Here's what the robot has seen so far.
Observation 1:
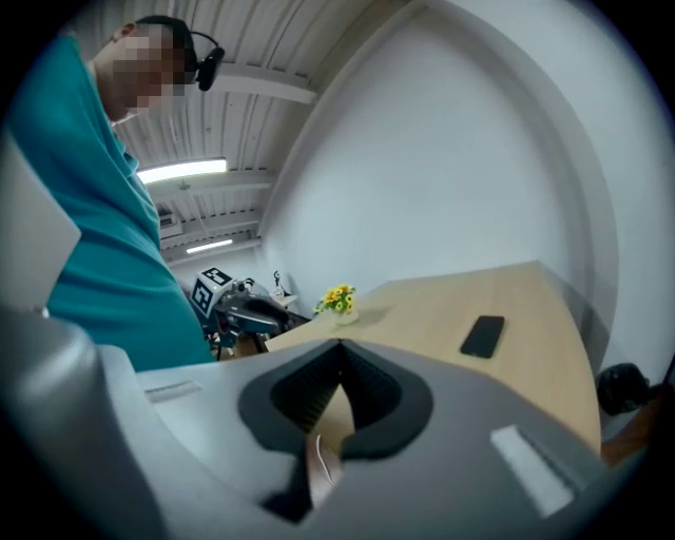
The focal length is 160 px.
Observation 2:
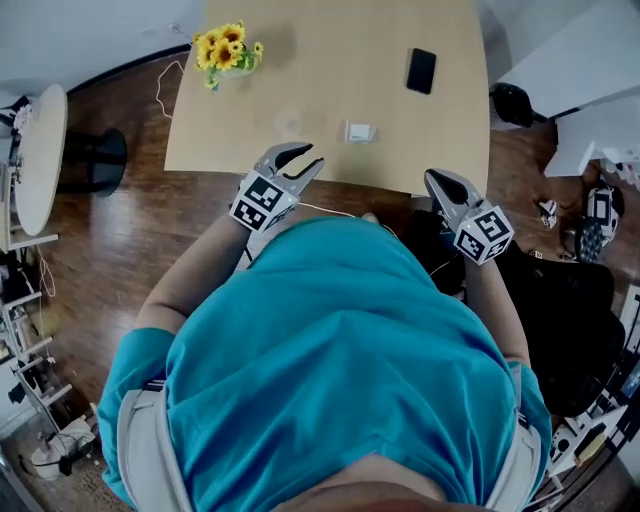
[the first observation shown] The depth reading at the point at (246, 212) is 386 cm.
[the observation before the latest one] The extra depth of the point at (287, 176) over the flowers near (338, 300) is 154 cm.
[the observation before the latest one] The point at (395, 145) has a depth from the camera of 90 cm.
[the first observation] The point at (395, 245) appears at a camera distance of 116 cm.
